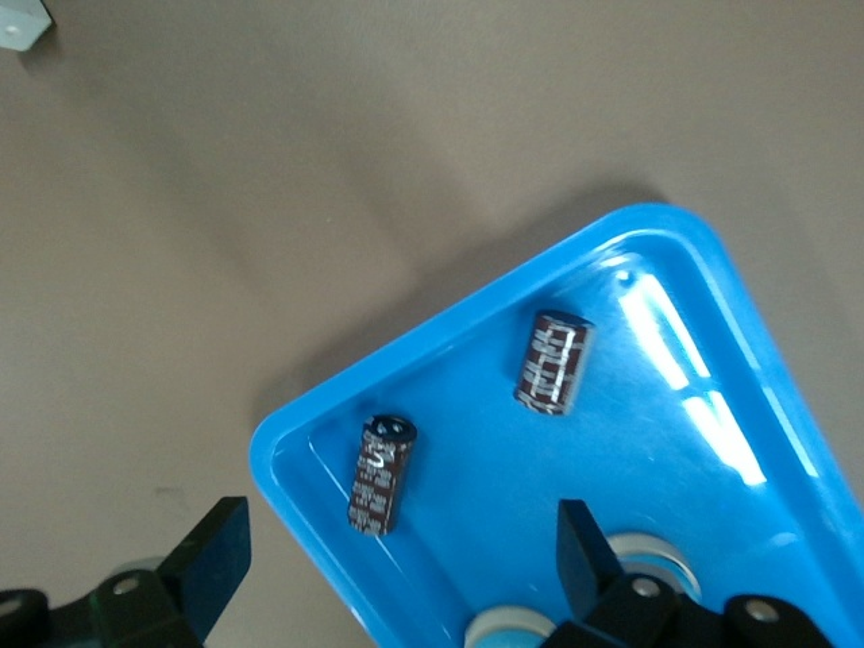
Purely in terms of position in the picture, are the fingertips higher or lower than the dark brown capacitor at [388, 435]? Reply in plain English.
In the picture, the fingertips appear lower than the dark brown capacitor at [388, 435].
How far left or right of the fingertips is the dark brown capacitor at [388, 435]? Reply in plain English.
Centering the tool tip on the dark brown capacitor at [388, 435] calls for a sideways translation of 1.5 centimetres to the left.
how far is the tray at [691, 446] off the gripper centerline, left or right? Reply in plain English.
The horizontal offset in the image from the tool tip to the tray is 14.6 centimetres to the right.
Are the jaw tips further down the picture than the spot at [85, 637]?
No.
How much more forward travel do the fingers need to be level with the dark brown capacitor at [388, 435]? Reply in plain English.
The dark brown capacitor at [388, 435] lies ahead of the gripper tips, along the gripper axis, by 10.8 centimetres.
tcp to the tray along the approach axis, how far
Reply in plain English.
The approach depth from the fingertips to the tray is about 11.3 centimetres.
